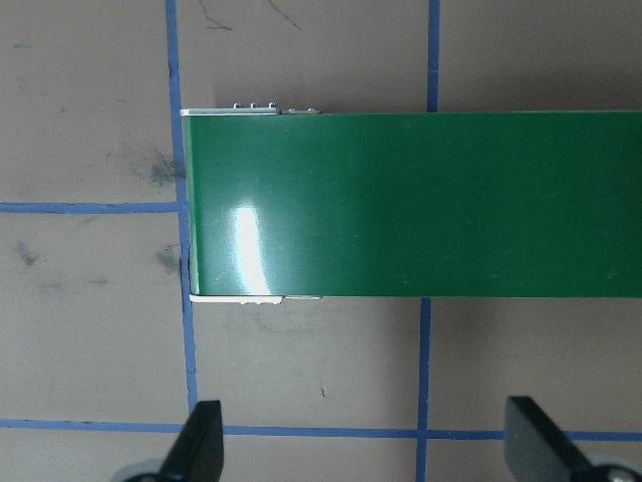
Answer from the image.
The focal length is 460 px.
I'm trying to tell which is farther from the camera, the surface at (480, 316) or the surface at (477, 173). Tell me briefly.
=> Looks like the surface at (480, 316).
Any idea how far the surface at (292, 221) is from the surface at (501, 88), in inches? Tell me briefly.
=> 9.0 in or so.
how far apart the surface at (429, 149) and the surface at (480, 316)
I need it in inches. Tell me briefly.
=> Roughly 7.4 in in a straight line.
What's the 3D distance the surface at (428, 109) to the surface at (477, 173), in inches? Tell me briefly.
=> Estimated: 3.6 in.
